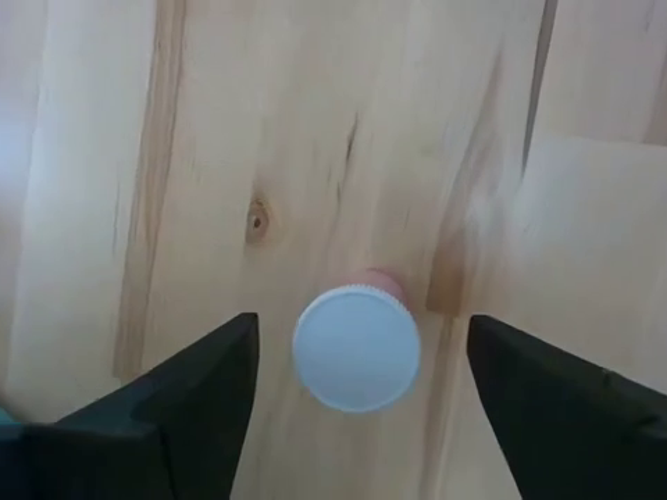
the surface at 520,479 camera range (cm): 8
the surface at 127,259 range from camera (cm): 17
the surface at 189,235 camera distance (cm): 16
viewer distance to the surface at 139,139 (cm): 16
